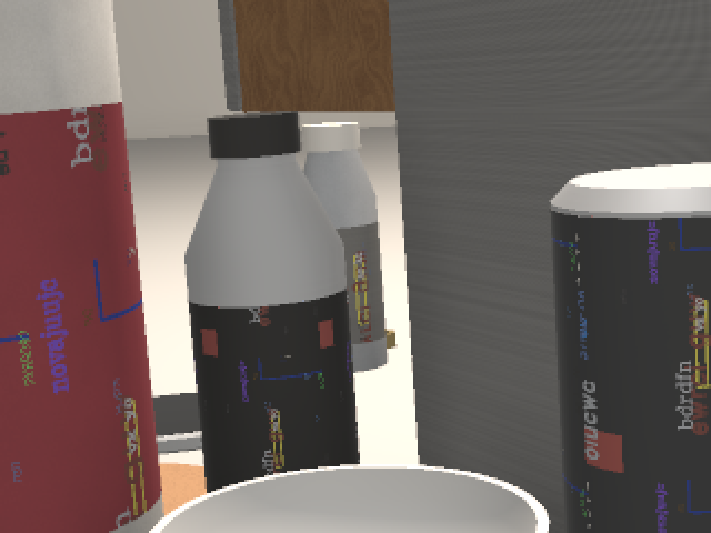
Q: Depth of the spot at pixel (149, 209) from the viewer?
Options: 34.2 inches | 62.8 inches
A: 62.8 inches
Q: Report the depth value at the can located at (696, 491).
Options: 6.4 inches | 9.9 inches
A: 9.9 inches
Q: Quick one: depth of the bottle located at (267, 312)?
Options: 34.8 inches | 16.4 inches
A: 16.4 inches
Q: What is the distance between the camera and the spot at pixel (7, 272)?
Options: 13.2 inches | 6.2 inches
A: 13.2 inches
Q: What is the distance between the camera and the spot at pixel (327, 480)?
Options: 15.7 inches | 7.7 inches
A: 15.7 inches
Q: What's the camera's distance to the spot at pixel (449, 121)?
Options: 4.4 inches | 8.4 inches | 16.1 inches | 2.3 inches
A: 16.1 inches
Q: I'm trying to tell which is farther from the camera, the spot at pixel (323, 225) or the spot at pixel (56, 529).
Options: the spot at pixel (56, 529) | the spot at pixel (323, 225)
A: the spot at pixel (323, 225)
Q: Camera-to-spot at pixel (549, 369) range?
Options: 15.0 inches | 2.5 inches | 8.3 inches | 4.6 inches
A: 15.0 inches
